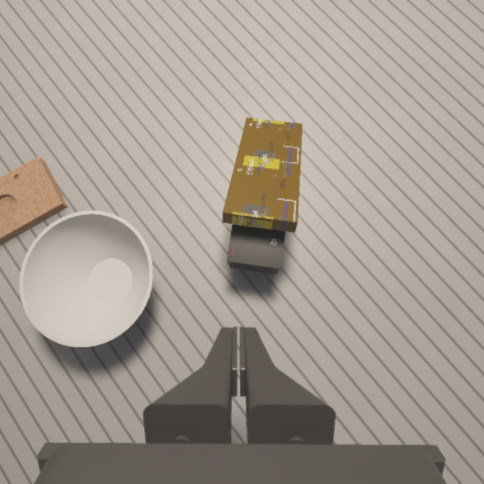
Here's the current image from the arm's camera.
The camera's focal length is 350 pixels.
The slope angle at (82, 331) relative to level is 61°.
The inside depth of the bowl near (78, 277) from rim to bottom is 4.7 cm.
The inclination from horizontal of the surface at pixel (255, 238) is 0°.
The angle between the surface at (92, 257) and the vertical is 42°.
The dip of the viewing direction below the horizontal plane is 79°.
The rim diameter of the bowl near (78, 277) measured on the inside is 9.9 cm.
